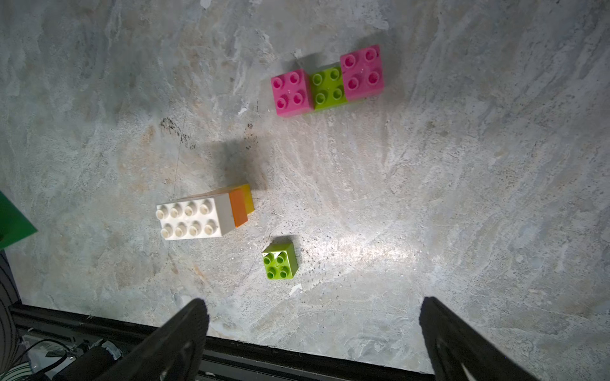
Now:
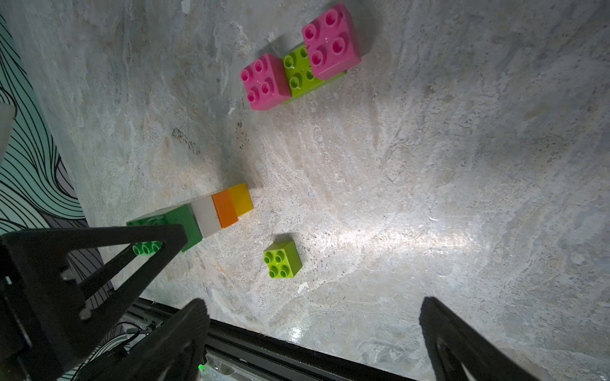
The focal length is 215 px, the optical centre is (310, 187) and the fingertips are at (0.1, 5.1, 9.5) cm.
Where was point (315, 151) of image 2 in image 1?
[327, 160]
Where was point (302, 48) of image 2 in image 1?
[333, 70]
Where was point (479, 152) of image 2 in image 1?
[462, 176]
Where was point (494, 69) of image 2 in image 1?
[477, 118]
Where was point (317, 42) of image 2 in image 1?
[354, 70]
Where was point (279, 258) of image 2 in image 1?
[281, 259]
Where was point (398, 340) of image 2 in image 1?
[383, 333]
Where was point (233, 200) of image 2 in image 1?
[244, 199]
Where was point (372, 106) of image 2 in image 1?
[384, 130]
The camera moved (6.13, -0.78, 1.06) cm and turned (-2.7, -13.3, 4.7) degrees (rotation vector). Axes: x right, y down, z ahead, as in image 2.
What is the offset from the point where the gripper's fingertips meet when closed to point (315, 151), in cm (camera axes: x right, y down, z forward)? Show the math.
In image 1: (327, 160)
Lens distortion: small
Without the rotation = (327, 160) rotated by (2.7, 13.3, -4.7) degrees = (377, 145)
Disparity in x = 377 - 315 = 62 px
Pixels from centre = 377 - 310 = 67 px
Depth = (focal length * move right - pixels from centre * move ahead) / disparity = (215 * 6.13 - 67 * 1.06) / 62 = (1317.95 - 71.02) / 62 = 1246.93 / 62 = 20.1 cm
Right of the camera ≈ 0.5 cm
Down from the camera ≈ -3.2 cm
From the fingertips = (right, down, depth) - fingertips = (0.5, -3.2, 20.1) - (0.1, 5.1, 9.5) = (0.4, -8.3, 10.6) cm
Between the fingers? no
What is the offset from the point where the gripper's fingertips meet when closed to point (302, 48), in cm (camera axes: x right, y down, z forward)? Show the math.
In image 1: (333, 70)
Lens distortion: small
Without the rotation = (333, 70) rotated by (2.7, 13.3, -4.7) degrees = (376, 46)
Disparity in x = 376 - 302 = 74 px
Pixels from centre = 376 - 310 = 66 px
Depth = (focal length * move right - pixels from centre * move ahead) / disparity = (215 * 6.13 - 66 * 1.06) / 74 = (1317.95 - 69.96) / 74 = 1247.99 / 74 = 16.9 cm
Right of the camera ≈ -0.6 cm
Down from the camera ≈ -10.2 cm
From the fingertips = (right, down, depth) - fingertips = (-0.6, -10.2, 16.9) - (0.1, 5.1, 9.5) = (-0.7, -15.3, 7.4) cm
Between the fingers? no
